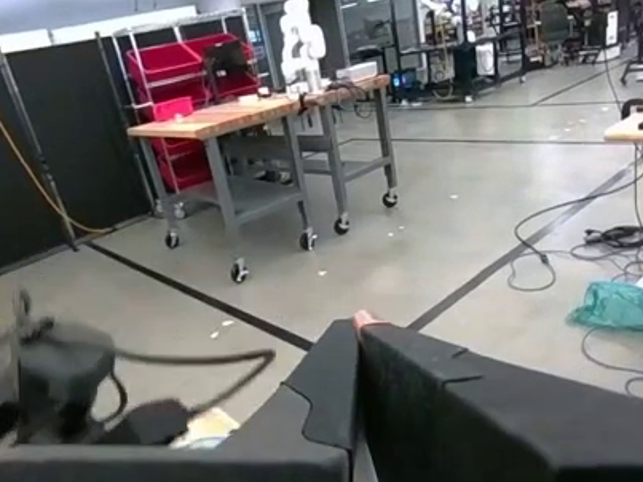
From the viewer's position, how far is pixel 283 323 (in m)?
2.71

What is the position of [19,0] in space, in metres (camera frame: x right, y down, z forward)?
(-2.716, -2.160, 4.548)

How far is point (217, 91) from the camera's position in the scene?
176.47 inches

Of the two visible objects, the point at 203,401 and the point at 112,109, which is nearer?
the point at 203,401

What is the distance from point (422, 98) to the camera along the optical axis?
261.45 inches

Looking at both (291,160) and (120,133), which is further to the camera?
(120,133)

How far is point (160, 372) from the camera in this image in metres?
2.47

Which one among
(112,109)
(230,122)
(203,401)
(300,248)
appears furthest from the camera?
(112,109)

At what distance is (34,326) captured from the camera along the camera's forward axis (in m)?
0.39

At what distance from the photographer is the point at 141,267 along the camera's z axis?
151.06 inches

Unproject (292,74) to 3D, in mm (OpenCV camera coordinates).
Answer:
(-195, -1105, 3442)

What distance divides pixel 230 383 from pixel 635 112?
2.10m

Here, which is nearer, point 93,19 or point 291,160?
point 291,160

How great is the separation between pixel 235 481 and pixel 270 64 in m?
4.99

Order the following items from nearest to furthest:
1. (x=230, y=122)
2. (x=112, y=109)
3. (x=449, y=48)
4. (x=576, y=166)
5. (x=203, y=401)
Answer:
(x=203, y=401), (x=230, y=122), (x=576, y=166), (x=112, y=109), (x=449, y=48)

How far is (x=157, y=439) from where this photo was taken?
14.85 inches

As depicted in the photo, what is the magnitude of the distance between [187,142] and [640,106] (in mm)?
3344

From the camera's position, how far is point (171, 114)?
3.92 meters

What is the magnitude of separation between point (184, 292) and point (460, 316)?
68.47 inches

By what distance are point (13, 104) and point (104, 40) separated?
96.2 centimetres

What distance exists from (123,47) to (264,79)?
129.3cm

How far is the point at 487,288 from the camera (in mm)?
2672

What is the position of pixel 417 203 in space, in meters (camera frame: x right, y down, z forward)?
(0.717, -0.281, 3.941)
